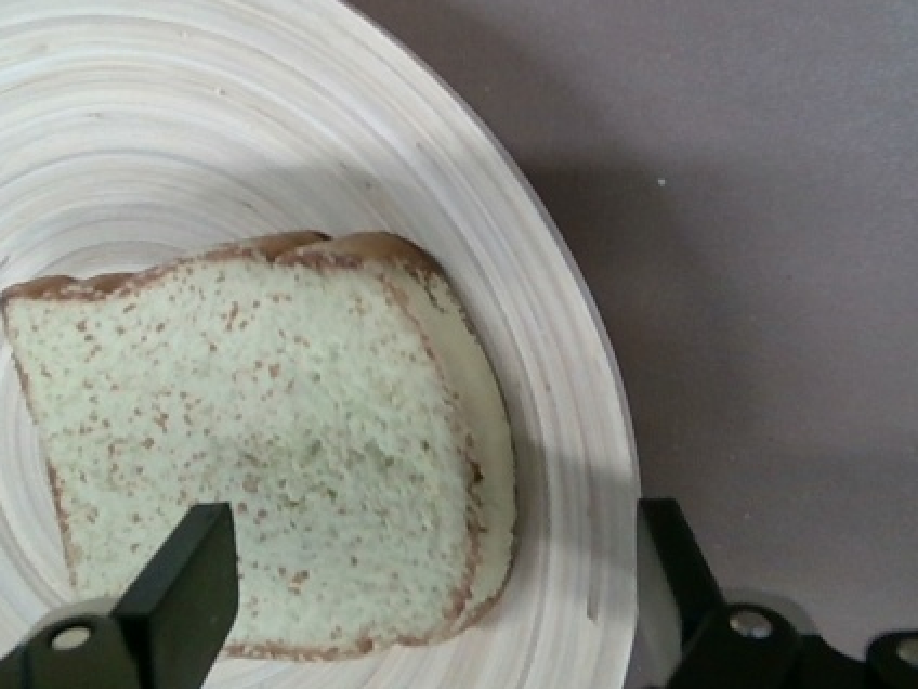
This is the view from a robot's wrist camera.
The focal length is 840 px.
**Question:** gripper to the bread at x=299, y=378: go left or go right?
**Answer:** The lateral correction needed for the bread at x=299, y=378 is to the left.

**Question:** How far do the fingertips need to slide left or right to match up with the plate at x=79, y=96? Give it in centimeters.
**Answer:** The side-to-side move that centers the gripper on the plate is 10.5 centimeters to the left.

**Question:** Using the camera on my hand, how far up or down is the bread at x=299, y=378 from where I point? Give it in centimeters.
**Answer:** In end-effector coordinates, the vertical delta from the gripper's pointing axis to the bread at x=299, y=378 is 2.1 centimeters up.

**Question:** What's the distance from my viewpoint to the bread at x=299, y=378? Give it in centimeters.
**Answer:** The camera is separated from the bread at x=299, y=378 by 19.2 centimeters.

